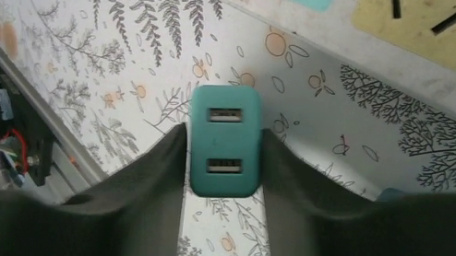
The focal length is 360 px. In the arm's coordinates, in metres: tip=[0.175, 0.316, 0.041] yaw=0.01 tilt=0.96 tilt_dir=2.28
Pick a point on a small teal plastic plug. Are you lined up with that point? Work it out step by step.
Small teal plastic plug: at (225, 141)
Where the gripper would land if it went straight down: (267, 120)
Gap right in the image ≈ 0.015 m (measured in the arm's xy plane; from this camera angle, the point appears left of the landing spot)
Gap up in the image ≈ 0.005 m (measured in the arm's xy plane; from this camera angle, the point appears below the landing spot)
Image right, in the arm's axes = (cos(yaw), sin(yaw)) = (cos(0.01), sin(0.01)) = (1.000, 0.010)
Image up, in the arm's axes = (-sin(yaw), cos(yaw)) = (-0.010, 1.000)
Move = gap right * image right + gap up * image up = 0.015 * (1.000, 0.010) + 0.005 * (-0.010, 1.000) = (0.015, 0.005) m
Target = tip + move = (0.175, 0.316) + (0.015, 0.005) = (0.190, 0.321) m
Distance to move = sqrt(0.015^2 + 0.005^2) = 0.016 m
Lined up (within 0.02 m)? 0.016 < 0.02, so yes
